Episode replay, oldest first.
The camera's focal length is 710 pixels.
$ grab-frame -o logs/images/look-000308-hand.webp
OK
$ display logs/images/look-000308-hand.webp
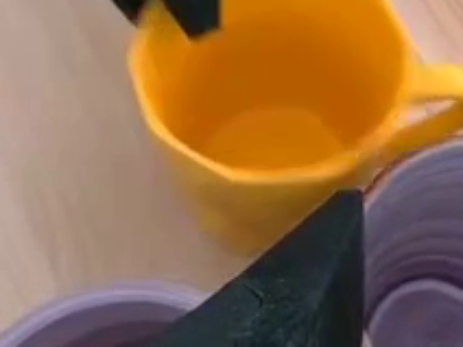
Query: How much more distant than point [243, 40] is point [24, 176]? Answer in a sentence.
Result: Behind point [243, 40], at a greater camera distance, sits point [24, 176], by 6 cm.
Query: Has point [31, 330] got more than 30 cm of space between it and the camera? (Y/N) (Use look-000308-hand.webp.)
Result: N
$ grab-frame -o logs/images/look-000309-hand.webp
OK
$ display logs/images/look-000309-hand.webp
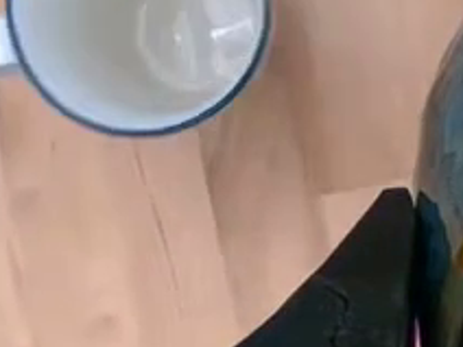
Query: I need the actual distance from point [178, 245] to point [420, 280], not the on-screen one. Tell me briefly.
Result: The straight-line distance between point [178, 245] and point [420, 280] is 28 cm.
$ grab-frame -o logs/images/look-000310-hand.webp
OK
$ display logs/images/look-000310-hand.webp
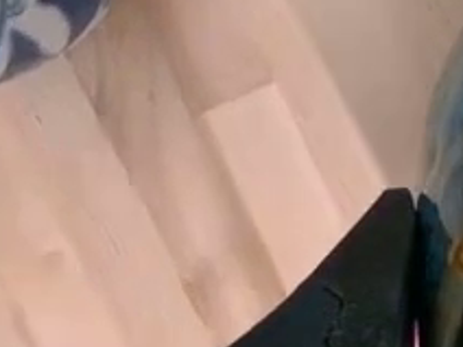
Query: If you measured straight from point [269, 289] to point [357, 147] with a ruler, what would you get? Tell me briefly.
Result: The distance separating point [269, 289] and point [357, 147] is roughly 9 cm.
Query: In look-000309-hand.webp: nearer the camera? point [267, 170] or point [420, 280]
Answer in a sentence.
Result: Of point [267, 170] and point [420, 280], nearest the camera position is point [420, 280].
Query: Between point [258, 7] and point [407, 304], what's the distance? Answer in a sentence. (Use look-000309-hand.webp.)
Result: Measured point to point, point [258, 7] and point [407, 304] are 18 cm apart.
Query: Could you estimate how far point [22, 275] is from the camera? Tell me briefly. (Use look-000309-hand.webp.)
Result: The range from the camera to point [22, 275] is 37 cm.
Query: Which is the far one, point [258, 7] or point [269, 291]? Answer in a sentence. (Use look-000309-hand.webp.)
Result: Looking at point [258, 7] and point [269, 291], the one further back is point [269, 291].
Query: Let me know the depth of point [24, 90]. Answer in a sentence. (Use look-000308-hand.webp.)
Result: From the look of it, point [24, 90] is 34 cm from the camera.
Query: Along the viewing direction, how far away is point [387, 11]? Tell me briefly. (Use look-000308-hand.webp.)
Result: Point [387, 11] is at a depth of 22 cm.
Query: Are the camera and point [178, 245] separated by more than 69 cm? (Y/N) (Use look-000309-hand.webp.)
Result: N
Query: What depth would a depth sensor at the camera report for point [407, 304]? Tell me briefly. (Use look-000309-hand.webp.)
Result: Point [407, 304] sits 7 cm from the camera.
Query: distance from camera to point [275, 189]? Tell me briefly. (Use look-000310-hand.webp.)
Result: The camera sees point [275, 189] at a depth of 36 cm.
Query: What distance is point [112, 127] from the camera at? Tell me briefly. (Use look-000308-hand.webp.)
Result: The camera sees point [112, 127] at a depth of 33 cm.
